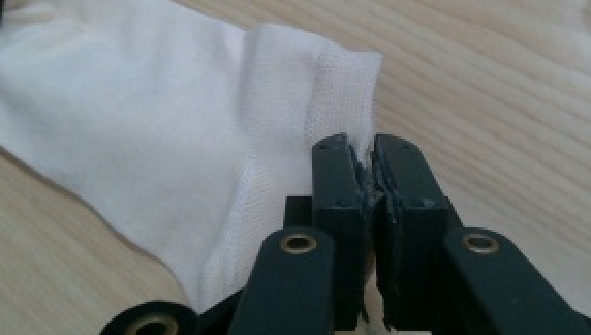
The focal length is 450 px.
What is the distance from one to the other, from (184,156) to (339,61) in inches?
1.89

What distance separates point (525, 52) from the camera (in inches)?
6.40

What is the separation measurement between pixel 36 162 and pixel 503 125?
6.30 inches

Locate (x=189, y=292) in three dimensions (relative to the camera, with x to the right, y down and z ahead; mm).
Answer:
(-27, 32, 118)

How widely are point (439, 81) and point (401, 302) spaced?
0.348 feet

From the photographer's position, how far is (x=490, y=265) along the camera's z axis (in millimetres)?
64

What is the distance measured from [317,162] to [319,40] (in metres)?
0.04

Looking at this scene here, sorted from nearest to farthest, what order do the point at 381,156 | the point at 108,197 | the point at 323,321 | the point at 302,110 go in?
the point at 323,321 → the point at 381,156 → the point at 302,110 → the point at 108,197

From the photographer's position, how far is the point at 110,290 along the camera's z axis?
0.460 feet

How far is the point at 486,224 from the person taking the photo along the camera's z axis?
5.30 inches

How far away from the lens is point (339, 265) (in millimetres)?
78

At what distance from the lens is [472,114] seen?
153 millimetres

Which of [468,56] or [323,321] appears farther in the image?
[468,56]

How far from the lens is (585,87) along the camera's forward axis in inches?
6.00

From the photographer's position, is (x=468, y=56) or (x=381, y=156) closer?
(x=381, y=156)

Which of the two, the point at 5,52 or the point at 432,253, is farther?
the point at 5,52

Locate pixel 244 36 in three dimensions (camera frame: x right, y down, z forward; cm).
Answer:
(-1.7, -4.4, 15.1)

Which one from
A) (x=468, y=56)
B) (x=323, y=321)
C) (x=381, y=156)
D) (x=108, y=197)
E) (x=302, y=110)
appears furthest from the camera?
(x=468, y=56)

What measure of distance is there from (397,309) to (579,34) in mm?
147

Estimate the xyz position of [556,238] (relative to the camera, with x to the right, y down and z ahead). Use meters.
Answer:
(0.078, 0.021, 0.130)

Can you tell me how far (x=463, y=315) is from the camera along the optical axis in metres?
0.06

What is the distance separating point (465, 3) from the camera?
17.8 centimetres

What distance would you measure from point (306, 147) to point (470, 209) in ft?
0.20
